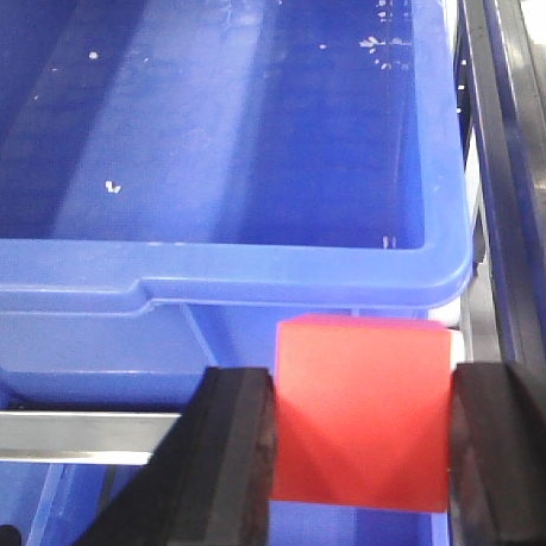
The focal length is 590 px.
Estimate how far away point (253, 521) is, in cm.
8.1
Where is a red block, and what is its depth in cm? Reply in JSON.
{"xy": [362, 383], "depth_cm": 10.6}
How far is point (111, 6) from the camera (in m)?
0.589
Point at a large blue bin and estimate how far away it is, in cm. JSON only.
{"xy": [219, 158], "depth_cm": 47.3}
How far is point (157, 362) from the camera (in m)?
0.287
